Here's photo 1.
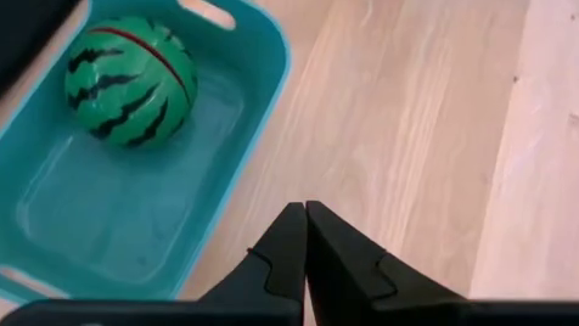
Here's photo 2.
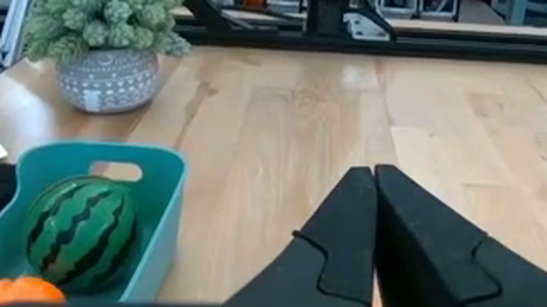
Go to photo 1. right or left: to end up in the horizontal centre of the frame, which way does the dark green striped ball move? right
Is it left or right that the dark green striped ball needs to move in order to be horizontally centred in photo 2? right
